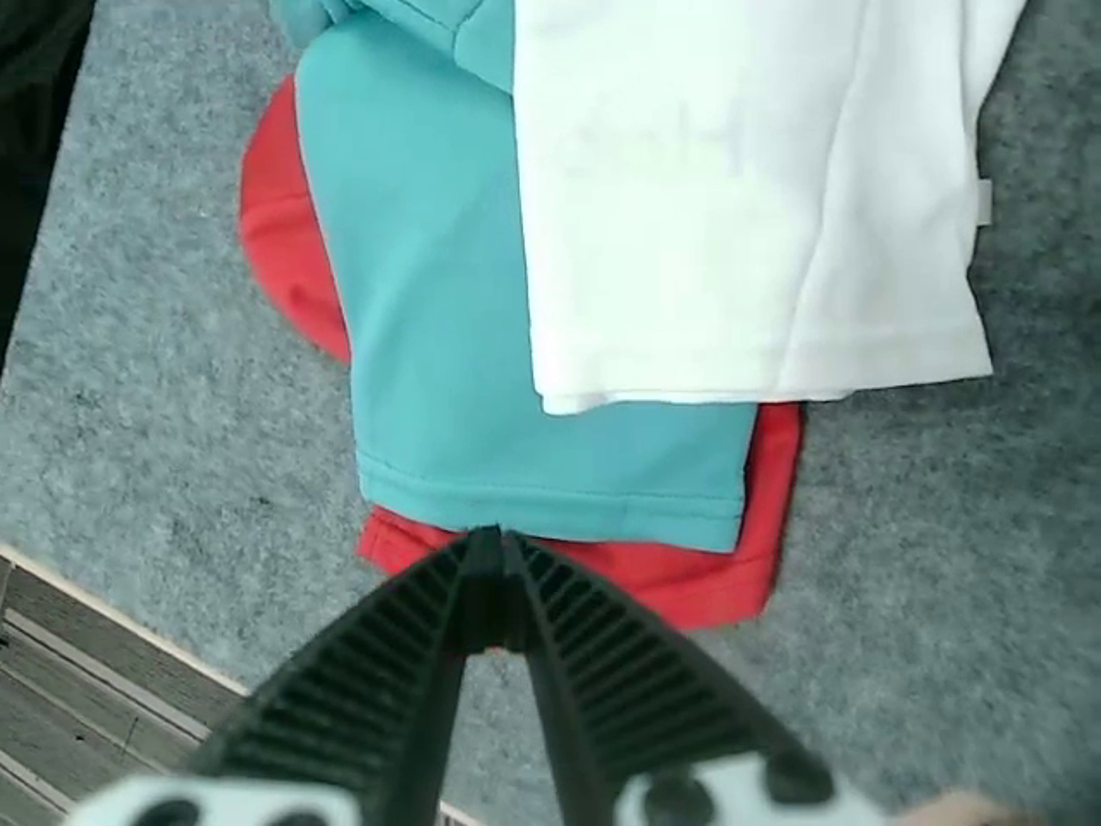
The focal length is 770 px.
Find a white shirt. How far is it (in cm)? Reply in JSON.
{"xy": [742, 190], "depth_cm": 20.5}
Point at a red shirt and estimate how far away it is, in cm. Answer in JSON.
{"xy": [293, 222], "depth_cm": 28.9}
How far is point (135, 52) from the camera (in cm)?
34.3
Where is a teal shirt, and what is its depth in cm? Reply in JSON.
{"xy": [448, 312], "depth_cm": 23.2}
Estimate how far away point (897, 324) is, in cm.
22.6
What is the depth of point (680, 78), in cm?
19.8
